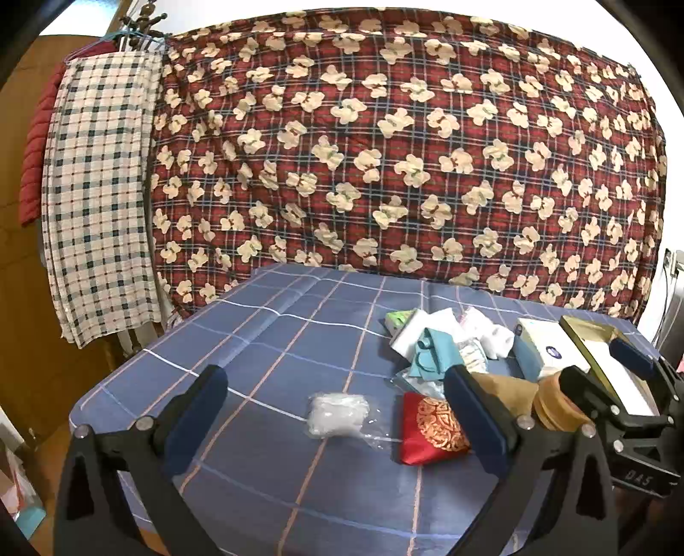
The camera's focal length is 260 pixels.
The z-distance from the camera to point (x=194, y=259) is 0.740 m.
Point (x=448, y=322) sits 0.320 m from the camera.
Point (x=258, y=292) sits 0.497 m from the camera.
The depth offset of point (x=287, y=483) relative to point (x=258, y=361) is -0.146 m.
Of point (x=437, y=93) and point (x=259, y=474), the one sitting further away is point (x=437, y=93).
